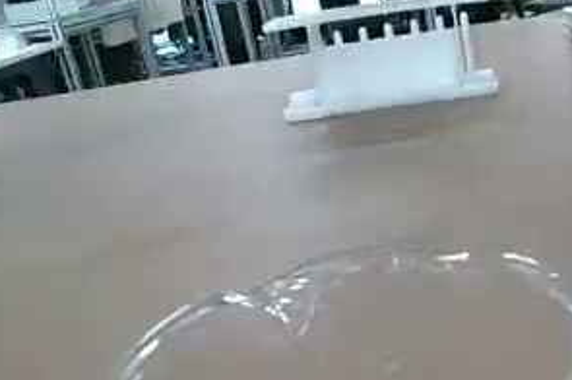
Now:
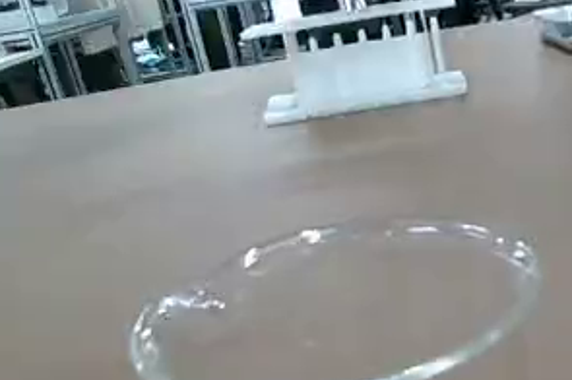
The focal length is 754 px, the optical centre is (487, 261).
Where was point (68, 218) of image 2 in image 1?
[78, 219]
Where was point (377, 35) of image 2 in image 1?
[404, 30]
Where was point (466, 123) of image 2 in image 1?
[498, 124]
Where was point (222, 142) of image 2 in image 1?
[240, 140]
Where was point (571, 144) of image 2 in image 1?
out of view
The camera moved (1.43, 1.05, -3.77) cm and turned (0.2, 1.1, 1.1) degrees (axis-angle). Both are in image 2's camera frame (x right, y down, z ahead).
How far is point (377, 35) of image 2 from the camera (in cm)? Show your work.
Match in image 1: (404, 30)
Lens distortion: small
Corrected for the turn = (404, 30) rotated by (-0.2, -1.1, -1.1) degrees = (385, 34)
Disparity in x = 385 - 377 = 8 px, too small to triangulate
Depth by eye ~ 81.9 cm
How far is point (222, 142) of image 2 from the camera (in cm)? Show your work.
Match in image 1: (240, 140)
Lens distortion: small
Corrected for the turn = (240, 140) rotated by (-0.2, -1.1, -1.1) degrees = (222, 147)
Disparity in y = 147 - 142 = 5 px, too small to triangulate
Depth by eye ~ 76.9 cm
